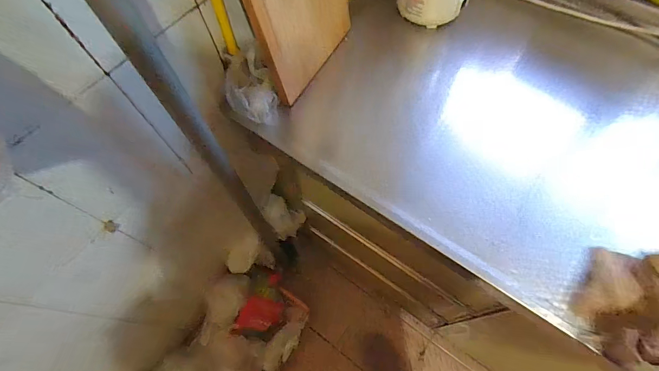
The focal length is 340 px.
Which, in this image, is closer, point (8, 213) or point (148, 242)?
point (8, 213)

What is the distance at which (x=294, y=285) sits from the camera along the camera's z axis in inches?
44.83

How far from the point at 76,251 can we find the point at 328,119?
536 millimetres

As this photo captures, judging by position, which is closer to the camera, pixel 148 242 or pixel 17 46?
pixel 17 46

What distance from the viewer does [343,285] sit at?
1.16 metres

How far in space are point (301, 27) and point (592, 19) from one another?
568 millimetres

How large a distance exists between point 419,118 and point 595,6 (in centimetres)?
39.3

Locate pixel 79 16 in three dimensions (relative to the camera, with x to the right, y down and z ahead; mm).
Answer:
(-265, -179, 360)

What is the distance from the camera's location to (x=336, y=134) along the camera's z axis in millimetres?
810

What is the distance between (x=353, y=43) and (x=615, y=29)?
504 millimetres

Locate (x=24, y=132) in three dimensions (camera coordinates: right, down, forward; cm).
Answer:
(-32.5, -5.6, 36.1)

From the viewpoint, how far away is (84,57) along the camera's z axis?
378 millimetres

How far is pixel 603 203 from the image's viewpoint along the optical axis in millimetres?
1005

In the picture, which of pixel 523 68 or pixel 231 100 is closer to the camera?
pixel 231 100

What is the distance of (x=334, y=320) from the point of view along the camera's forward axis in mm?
1157

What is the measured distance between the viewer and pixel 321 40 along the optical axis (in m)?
0.58

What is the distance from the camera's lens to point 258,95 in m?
0.54

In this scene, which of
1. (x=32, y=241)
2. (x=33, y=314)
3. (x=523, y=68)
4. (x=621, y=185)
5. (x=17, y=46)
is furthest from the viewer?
(x=621, y=185)

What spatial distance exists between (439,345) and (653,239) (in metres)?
0.66

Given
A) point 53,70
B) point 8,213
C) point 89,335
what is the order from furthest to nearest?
point 89,335 → point 8,213 → point 53,70

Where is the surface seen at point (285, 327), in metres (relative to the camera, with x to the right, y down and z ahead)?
(-0.130, 0.420, 1.002)

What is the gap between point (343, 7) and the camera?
0.60m

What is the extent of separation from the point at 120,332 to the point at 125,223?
35.5cm
